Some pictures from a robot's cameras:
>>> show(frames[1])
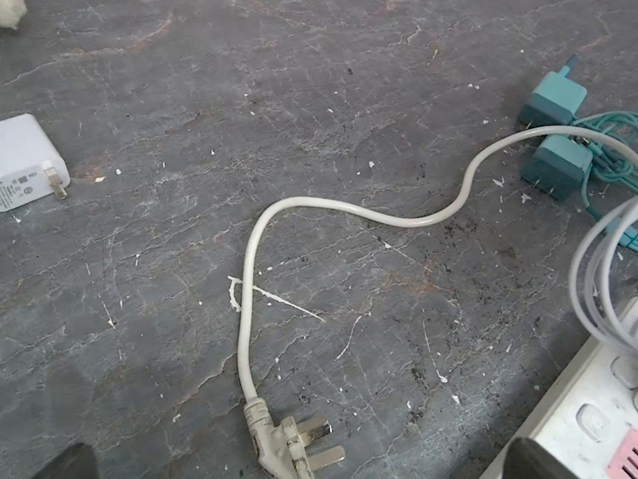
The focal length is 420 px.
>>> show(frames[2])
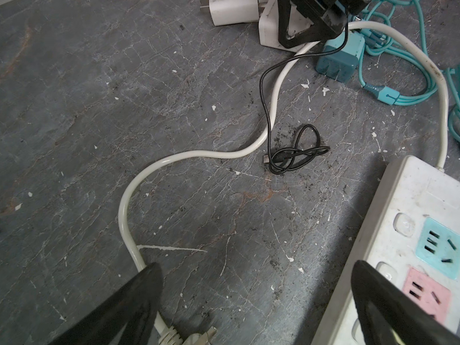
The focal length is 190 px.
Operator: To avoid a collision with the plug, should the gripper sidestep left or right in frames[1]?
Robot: left
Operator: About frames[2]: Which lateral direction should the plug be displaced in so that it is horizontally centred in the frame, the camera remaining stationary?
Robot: left
